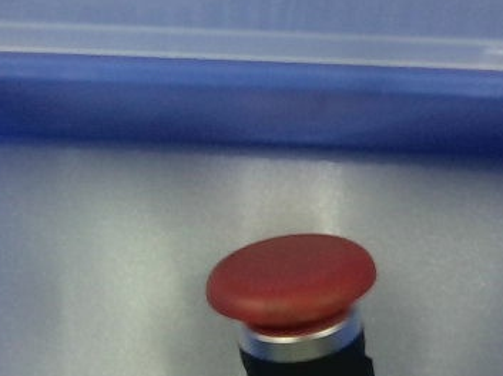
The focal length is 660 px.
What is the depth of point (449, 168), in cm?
16.8
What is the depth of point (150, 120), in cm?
15.3
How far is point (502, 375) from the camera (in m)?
0.178
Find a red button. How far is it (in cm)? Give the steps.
Pixel: (289, 284)
Edge pixels: (207, 284), (372, 284)
Size in pixels = 372 - 207 = 165 px
Actual size ≈ 3.8 cm
Distance = focal length · actual size / size in pixels = 660 · 3.8 / 165 = 15.2 cm
